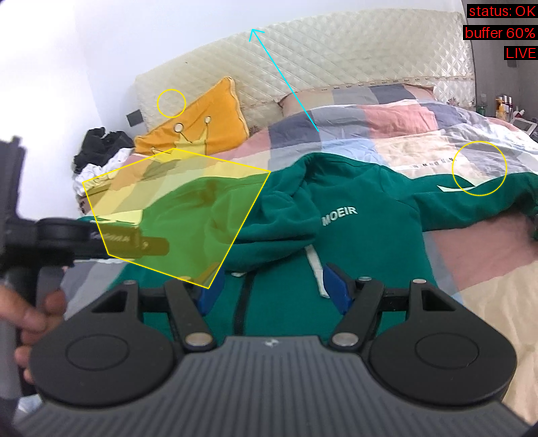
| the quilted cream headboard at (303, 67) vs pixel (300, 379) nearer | pixel (300, 379) |
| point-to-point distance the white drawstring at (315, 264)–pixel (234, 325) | 142 mm |
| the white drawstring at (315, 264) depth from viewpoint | 348 mm |
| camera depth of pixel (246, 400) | 37 mm |
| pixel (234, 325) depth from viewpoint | 289 mm |
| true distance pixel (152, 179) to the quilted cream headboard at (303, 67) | 830 mm |
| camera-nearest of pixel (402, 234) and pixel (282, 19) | pixel (402, 234) |
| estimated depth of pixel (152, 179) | 918 mm |
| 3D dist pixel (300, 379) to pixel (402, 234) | 334 mm |
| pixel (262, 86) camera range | 1080 mm |
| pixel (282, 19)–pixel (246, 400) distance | 1325 mm |
